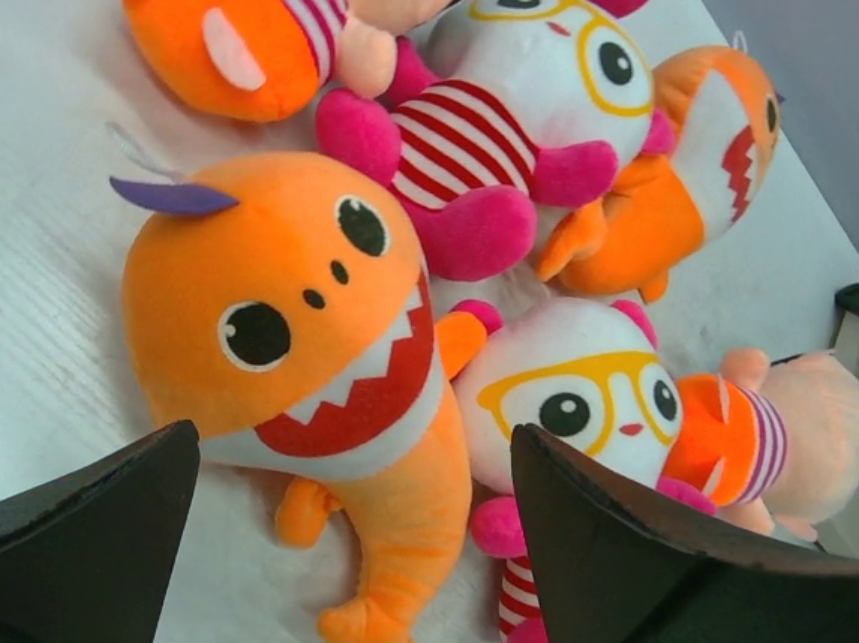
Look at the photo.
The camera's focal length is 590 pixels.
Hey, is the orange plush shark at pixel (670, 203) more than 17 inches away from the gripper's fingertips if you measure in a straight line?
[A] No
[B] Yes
A
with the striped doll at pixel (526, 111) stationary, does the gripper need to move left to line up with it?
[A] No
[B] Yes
A
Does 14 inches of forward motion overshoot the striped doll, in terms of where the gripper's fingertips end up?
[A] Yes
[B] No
A
